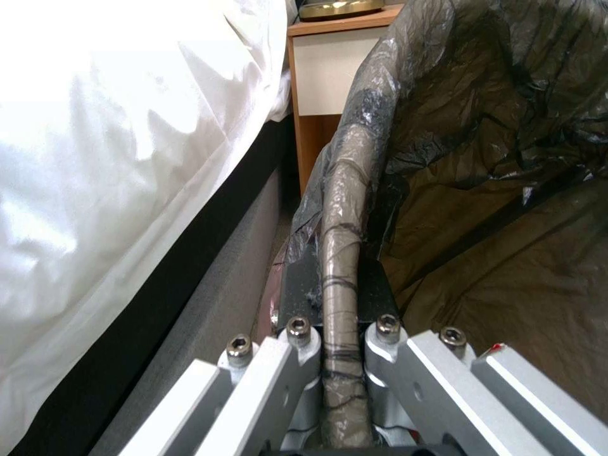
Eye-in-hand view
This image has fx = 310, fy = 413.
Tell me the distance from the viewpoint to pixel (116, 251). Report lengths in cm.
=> Around 28.2 centimeters.
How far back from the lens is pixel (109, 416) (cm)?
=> Around 34.7 centimeters.
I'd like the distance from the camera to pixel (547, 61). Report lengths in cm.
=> Around 15.7 centimeters.
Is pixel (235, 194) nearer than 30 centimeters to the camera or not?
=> No.
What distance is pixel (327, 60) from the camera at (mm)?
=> Around 731 millimeters.
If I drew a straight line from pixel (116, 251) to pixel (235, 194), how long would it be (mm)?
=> Around 306 millimeters.
